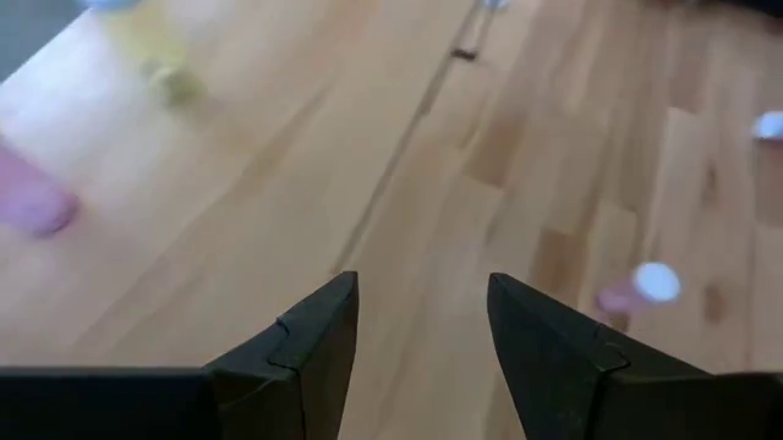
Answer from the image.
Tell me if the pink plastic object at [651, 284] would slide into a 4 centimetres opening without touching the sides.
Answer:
Yes
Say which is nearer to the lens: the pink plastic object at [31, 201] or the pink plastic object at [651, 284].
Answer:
The pink plastic object at [31, 201]
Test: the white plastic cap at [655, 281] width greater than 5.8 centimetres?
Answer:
No
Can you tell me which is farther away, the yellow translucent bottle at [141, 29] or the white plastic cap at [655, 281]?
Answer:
The white plastic cap
